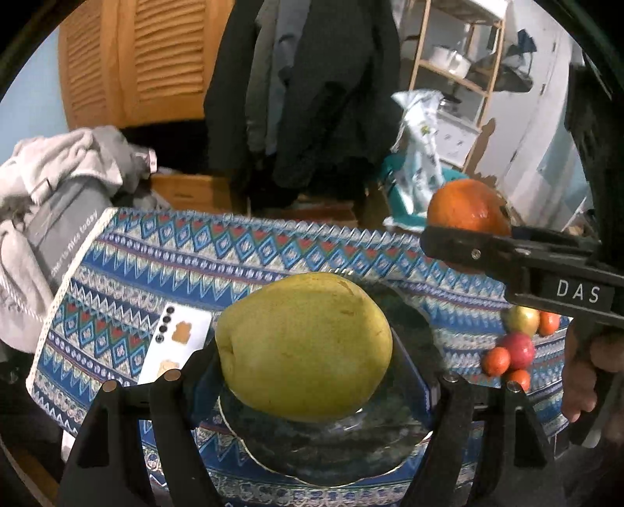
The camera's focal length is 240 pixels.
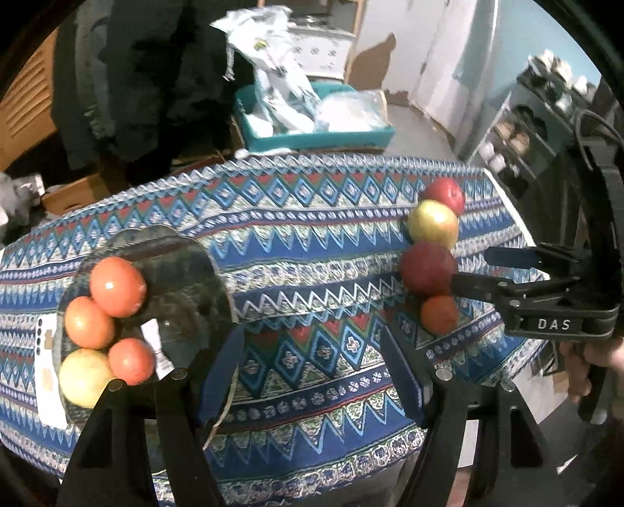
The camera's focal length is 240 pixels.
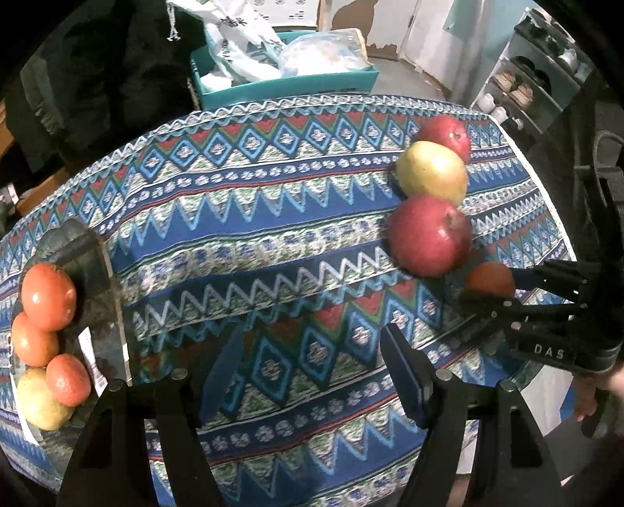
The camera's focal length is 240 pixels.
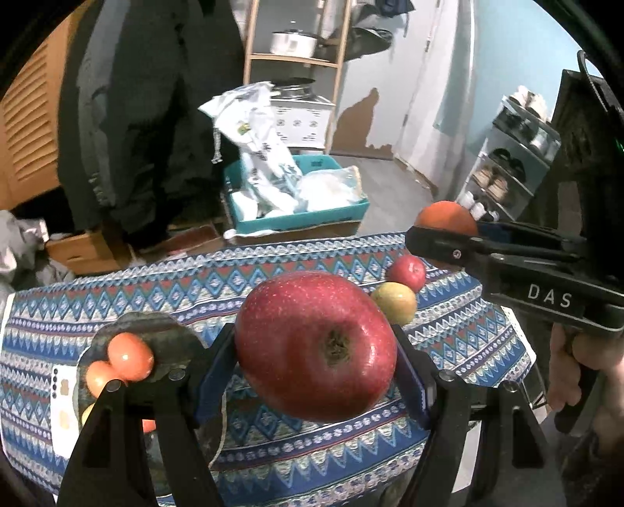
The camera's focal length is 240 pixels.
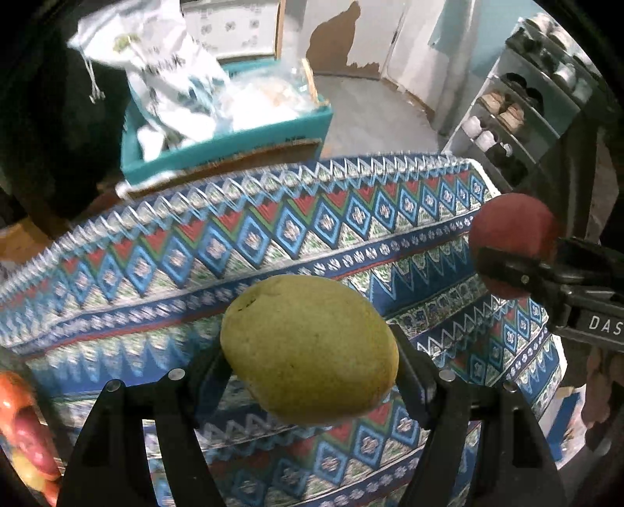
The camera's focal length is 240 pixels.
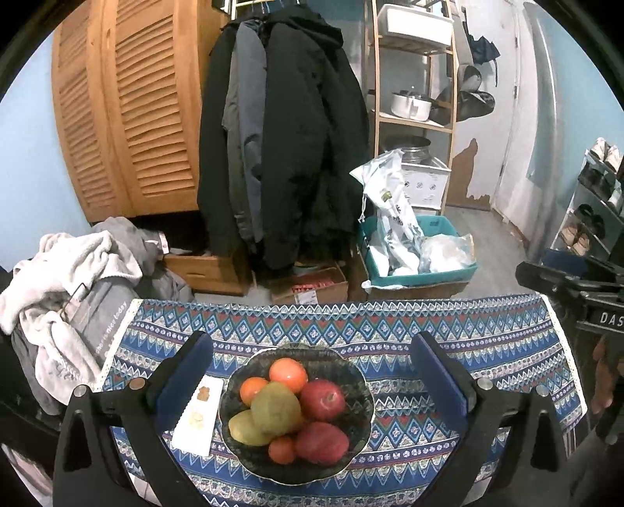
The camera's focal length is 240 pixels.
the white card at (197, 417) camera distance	0.319m
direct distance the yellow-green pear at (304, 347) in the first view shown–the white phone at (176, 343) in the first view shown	0.259m
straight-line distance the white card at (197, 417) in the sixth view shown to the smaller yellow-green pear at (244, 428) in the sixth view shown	0.113m
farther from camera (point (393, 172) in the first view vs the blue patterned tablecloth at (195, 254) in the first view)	point (393, 172) in the first view
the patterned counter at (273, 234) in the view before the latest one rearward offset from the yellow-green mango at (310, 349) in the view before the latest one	0.145m
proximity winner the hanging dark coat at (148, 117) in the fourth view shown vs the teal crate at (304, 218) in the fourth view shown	the hanging dark coat
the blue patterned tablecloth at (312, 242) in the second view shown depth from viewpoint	0.281m
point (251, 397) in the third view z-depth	0.132m
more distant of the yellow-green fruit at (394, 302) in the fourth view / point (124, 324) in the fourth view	the yellow-green fruit at (394, 302) in the fourth view
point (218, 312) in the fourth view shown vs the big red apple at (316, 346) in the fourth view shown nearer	the big red apple at (316, 346) in the fourth view shown
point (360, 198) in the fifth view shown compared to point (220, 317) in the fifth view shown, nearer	point (220, 317) in the fifth view shown
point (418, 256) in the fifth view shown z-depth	0.240m
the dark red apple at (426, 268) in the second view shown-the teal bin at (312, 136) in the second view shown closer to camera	the dark red apple
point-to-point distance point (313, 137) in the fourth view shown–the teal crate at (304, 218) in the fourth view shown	0.351m
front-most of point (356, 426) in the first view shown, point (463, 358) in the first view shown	point (356, 426) in the first view shown
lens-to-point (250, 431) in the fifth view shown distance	0.148m
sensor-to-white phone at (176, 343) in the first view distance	0.253m
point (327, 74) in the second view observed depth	0.561m
